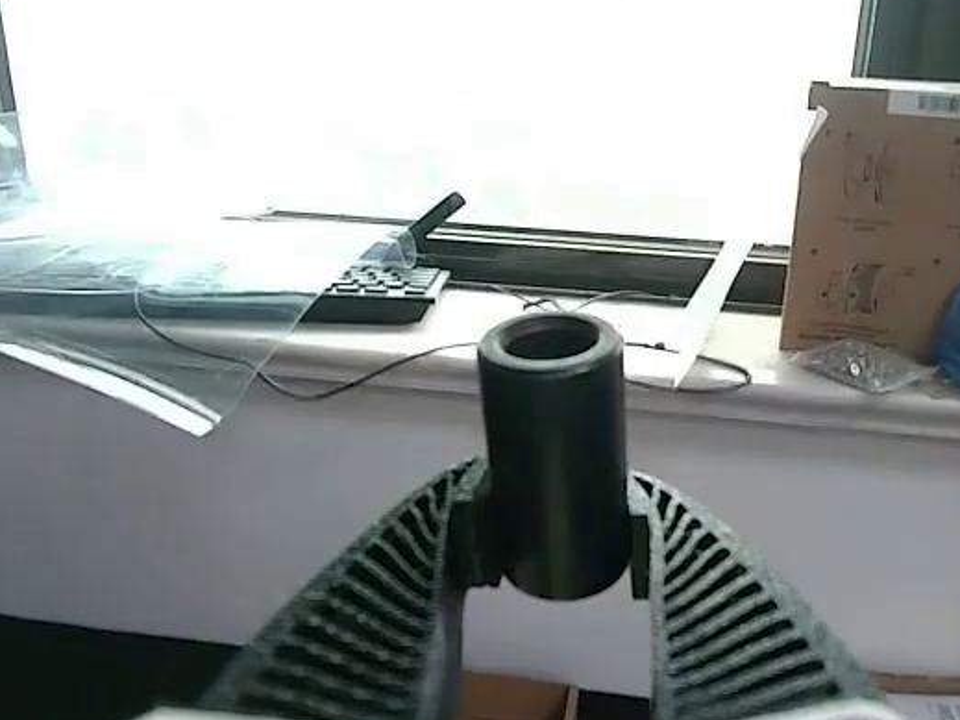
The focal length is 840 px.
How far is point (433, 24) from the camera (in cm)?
77.8
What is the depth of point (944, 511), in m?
0.573
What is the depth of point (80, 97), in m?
0.846
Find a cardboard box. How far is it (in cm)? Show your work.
Position in the image: (929, 180)
Edge pixels: (932, 353), (953, 85)
Span in pixels = sqrt((953 - 932)^2 + (353 - 85)^2) = 269 px
Real span ≈ 17.5 cm
Depth = focal length * real span / span in pixels = 840 * 17.5 / 269 = 54.6 cm
